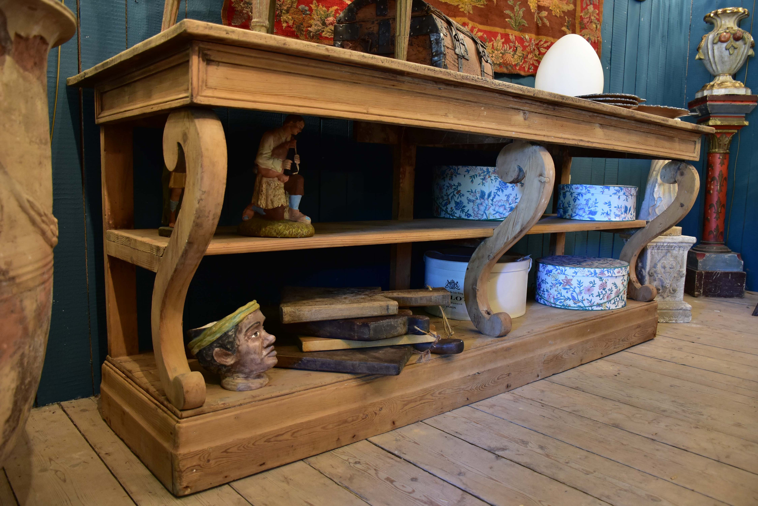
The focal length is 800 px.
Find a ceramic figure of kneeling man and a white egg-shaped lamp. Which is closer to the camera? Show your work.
Ceramic figure of kneeling man: pixel (276, 176), depth ≈ 211.6 cm
White egg-shaped lamp: pixel (570, 67), depth ≈ 300.1 cm
Compare the depths: 211.6 < 300.1
Answer: ceramic figure of kneeling man
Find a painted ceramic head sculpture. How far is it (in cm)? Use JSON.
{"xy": [236, 348], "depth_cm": 195.2}
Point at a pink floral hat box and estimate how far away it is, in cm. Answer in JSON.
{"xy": [582, 282], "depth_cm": 289.2}
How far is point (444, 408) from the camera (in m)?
2.32
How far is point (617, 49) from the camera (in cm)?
387.2
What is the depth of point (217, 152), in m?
1.76
